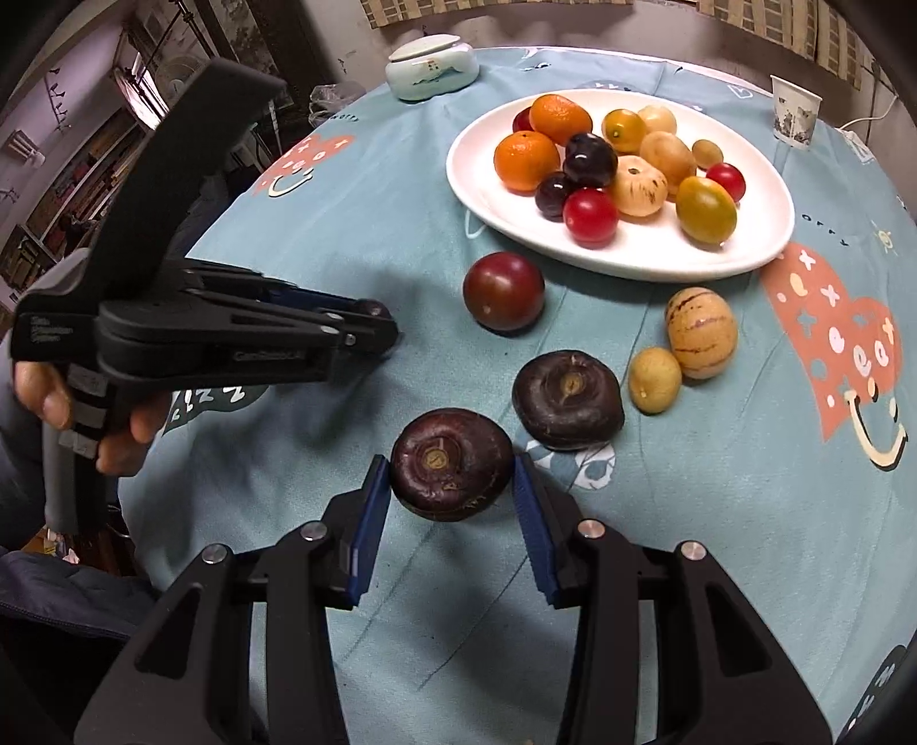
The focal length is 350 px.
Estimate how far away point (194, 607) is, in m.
0.048
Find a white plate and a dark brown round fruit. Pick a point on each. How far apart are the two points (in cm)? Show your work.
White plate: at (654, 252), depth ~ 17.0 cm
Dark brown round fruit: at (453, 456), depth ~ 11.1 cm
Gap in the image plane ~ 15.0 cm
Depth gap = 17.0 - 11.1 = 5.9 cm
Total distance = sqrt(gap in the image plane**2 + depth gap**2) = sqrt(15.0**2 + 5.9**2) = 16.1 cm
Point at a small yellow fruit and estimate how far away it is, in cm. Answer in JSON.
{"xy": [654, 376], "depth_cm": 12.9}
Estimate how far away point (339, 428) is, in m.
0.178
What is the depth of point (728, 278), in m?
0.152
